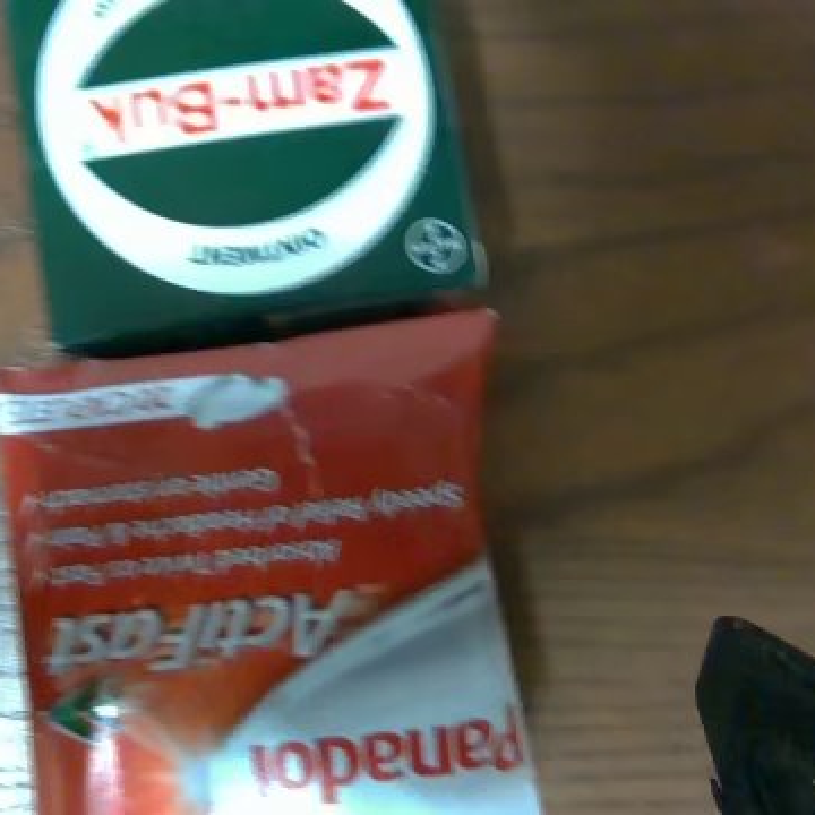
Tell me how the hand must move, in its own frame, to be at the box at <247, 191>.
Left 1.3 cm / up 5.5 cm / forward 3.7 cm.
